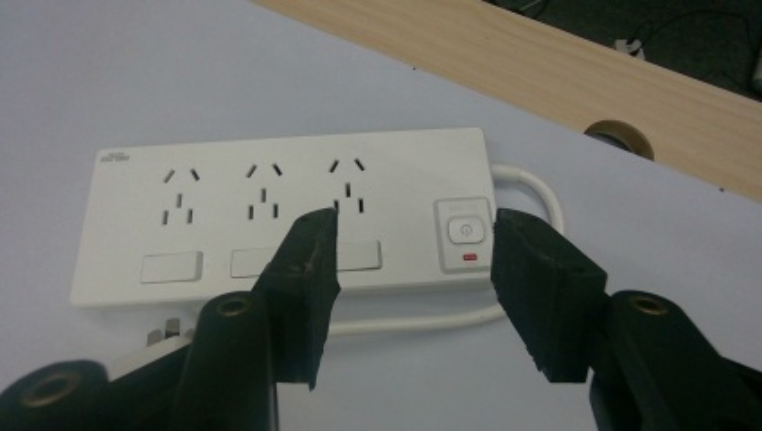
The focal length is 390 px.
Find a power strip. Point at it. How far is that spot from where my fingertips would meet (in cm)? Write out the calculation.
Where the fingertips would meet: at (411, 237), depth ~ 11.2 cm
Power strip: at (196, 205), depth ~ 20.1 cm
Forward = object depth - fingertip depth = 20.1 - 11.2 = 8.9 cm
Right of the fingertips ~ -10.4 cm
Down from the fingertips ~ -1.1 cm
Straight-line distance = sqrt(forward**2 + right**2 + down**2) = sqrt(8.9**2 + (-10.4)**2 + (-1.1)**2) = 13.7 cm
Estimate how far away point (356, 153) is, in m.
0.210
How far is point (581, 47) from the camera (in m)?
0.285
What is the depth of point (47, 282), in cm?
21.3
